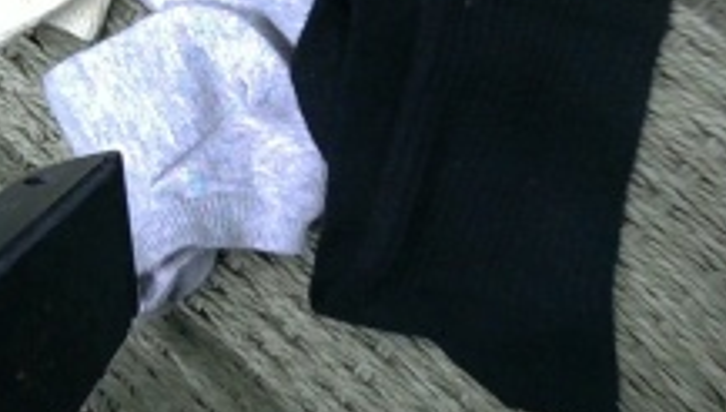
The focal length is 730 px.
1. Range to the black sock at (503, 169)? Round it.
7 inches.
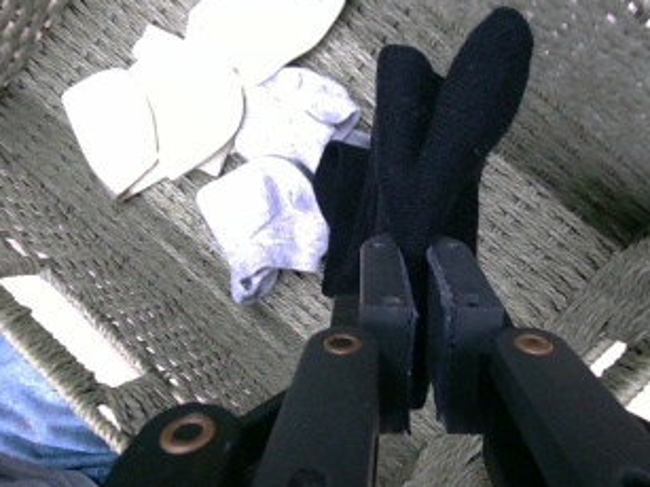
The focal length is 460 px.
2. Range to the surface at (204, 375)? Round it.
11 inches.
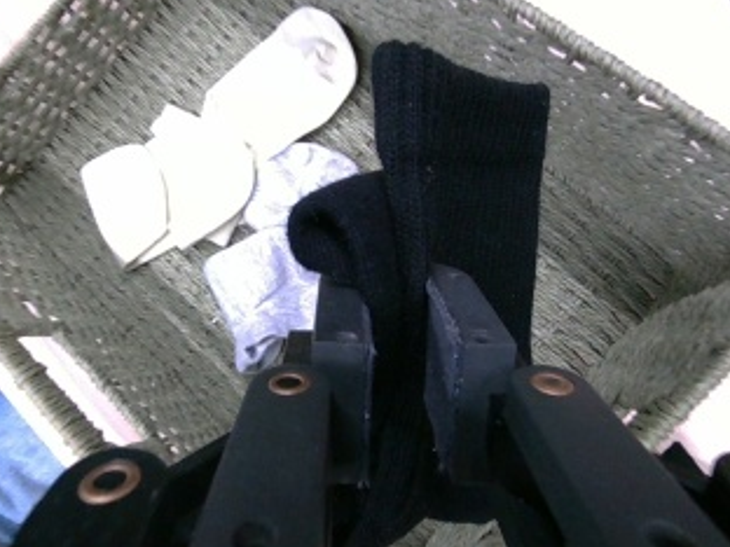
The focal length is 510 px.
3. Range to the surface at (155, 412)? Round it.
11 inches.
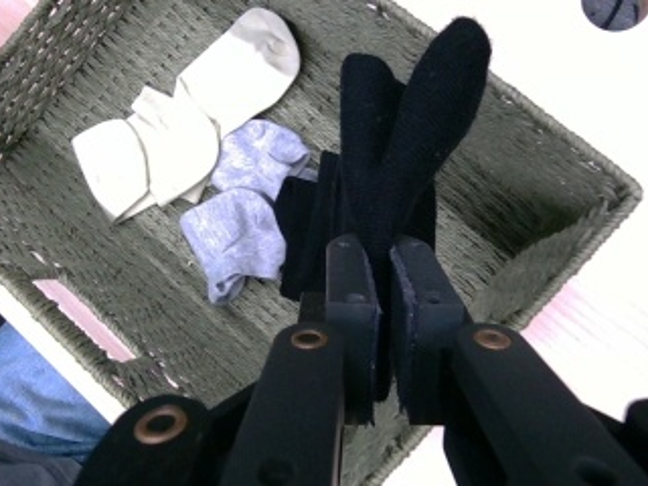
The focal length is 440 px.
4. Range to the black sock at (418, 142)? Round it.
4 inches.
